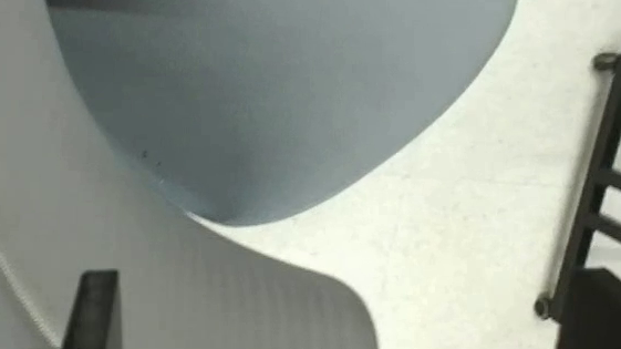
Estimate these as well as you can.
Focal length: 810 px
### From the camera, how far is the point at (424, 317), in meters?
Approximately 1.63 m.

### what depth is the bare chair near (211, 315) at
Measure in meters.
Approximately 0.58 m.

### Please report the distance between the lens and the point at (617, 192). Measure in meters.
Approximately 1.68 m.

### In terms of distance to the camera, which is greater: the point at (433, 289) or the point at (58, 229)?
The point at (433, 289).

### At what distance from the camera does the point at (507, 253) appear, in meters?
Approximately 1.66 m.

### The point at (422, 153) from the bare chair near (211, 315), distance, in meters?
Approximately 1.00 m.

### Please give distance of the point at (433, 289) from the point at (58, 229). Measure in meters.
Approximately 1.23 m.

